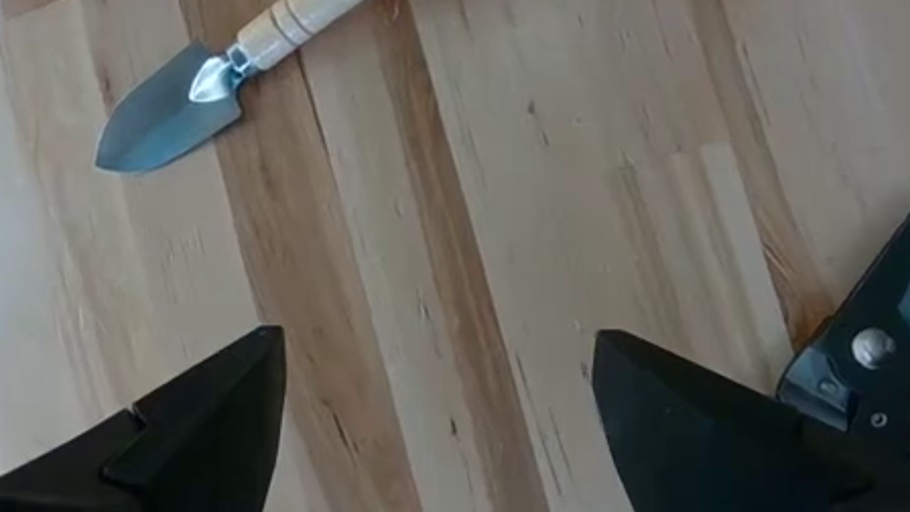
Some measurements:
(1) find the forward offset of the wooden-handled trowel located at (273, 23) from the fingertips along the approach axis
Solution: around 0.15 m
(2) To point directly at the wooden-handled trowel located at (273, 23), which way does the arm need to shift in the wrist camera view, upward or downward?
Solution: up
(3) For the wooden-handled trowel located at (273, 23), what's the left/right correction for the gripper?
Solution: 0.05 m left
